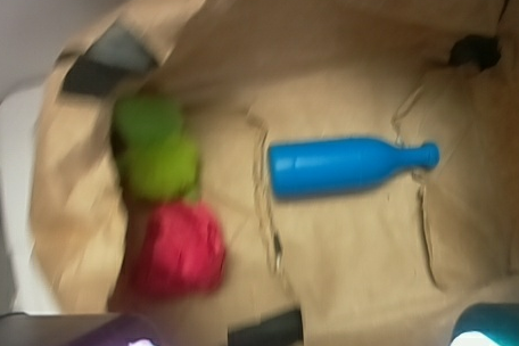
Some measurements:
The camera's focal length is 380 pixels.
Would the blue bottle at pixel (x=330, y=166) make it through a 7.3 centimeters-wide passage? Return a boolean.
True
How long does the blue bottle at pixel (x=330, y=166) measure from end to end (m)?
0.110 meters
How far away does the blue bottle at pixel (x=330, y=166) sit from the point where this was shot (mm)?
228 millimeters
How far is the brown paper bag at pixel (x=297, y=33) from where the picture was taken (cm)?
23.3 centimeters
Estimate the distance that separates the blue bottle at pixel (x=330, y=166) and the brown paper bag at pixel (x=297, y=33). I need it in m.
0.087 meters
